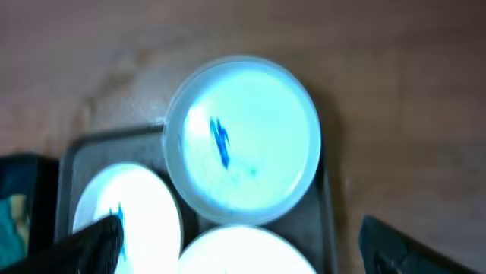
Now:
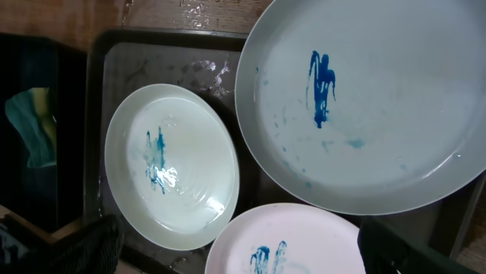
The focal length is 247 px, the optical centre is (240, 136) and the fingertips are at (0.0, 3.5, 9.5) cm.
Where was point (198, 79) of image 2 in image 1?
[144, 158]
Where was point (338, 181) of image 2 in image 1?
[250, 203]
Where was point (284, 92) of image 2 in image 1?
[199, 149]
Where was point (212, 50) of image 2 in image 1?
[152, 136]
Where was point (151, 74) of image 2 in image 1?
[111, 162]
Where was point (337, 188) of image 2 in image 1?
[250, 208]
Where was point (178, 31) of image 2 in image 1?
[128, 128]
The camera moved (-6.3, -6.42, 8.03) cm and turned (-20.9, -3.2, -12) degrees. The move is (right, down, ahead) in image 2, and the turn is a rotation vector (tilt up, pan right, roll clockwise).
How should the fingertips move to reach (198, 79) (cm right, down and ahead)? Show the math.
Same point in image 1: (144, 158)
Lens distortion: small
With the camera's turn undone = (144, 158) rotated by (20.9, 3.2, 12) degrees = (162, 47)
Disparity in x = 162 - 198 = -36 px
Pixels from centre = 162 - 240 = -78 px
Depth = (focal length * move right - pixels from centre * move ahead) / disparity = (247 * (-6.3) - (-78) * 8.03) / (-36) = (-1556.1 - (-626.34)) / (-36) = -929.76 / (-36) = 25.8 cm
Right of the camera = (x - centre x) * depth / focal length = (198 - 240) * 25.8 / 247 = -4.4 cm
Down from the camera = (y - centre y) * depth / focal length = (79 - 136) * 25.8 / 247 = -6.0 cm
Offset = (right, down, depth) - fingertips = (-4.4, -6.0, 25.8) - (0.0, 3.5, 9.5) = (-4.4, -9.5, 16.3) cm
Between the fingers? no
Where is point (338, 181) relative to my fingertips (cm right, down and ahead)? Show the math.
Same point in image 1: (250, 203)
Lens distortion: small
With the camera's turn undone = (250, 203) rotated by (20.9, 3.2, 12) degrees = (259, 114)
Disparity in x = 259 - 338 = -79 px
Pixels from centre = 259 - 240 = 19 px
Depth = (focal length * move right - pixels from centre * move ahead) / disparity = (247 * (-6.3) - 19 * 8.03) / (-79) = (-1556.1 - 152.57) / (-79) = -1708.67 / (-79) = 21.6 cm
Right of the camera = (x - centre x) * depth / focal length = (338 - 240) * 21.6 / 247 = 8.6 cm
Down from the camera = (y - centre y) * depth / focal length = (181 - 136) * 21.6 / 247 = 3.9 cm
Offset = (right, down, depth) - fingertips = (8.6, 3.9, 21.6) - (0.0, 3.5, 9.5) = (8.6, 0.4, 12.1) cm
Between the fingers? no
